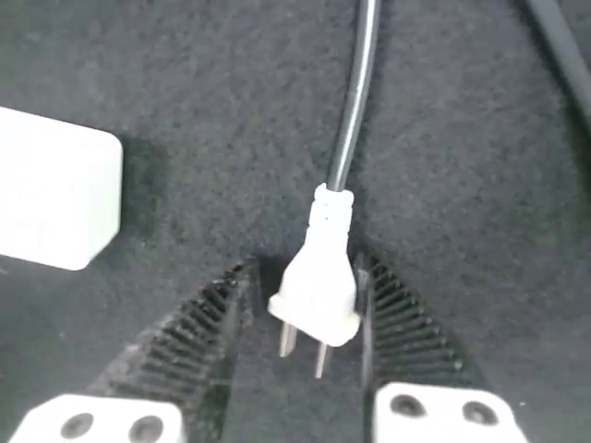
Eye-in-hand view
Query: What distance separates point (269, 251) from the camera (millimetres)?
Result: approx. 117 mm
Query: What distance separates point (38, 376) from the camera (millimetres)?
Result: approx. 143 mm
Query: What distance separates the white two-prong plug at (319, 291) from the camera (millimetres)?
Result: approx. 106 mm
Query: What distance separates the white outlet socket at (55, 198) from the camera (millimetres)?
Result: approx. 92 mm
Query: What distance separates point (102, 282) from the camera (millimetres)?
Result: approx. 124 mm
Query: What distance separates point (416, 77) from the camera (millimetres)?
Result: approx. 94 mm
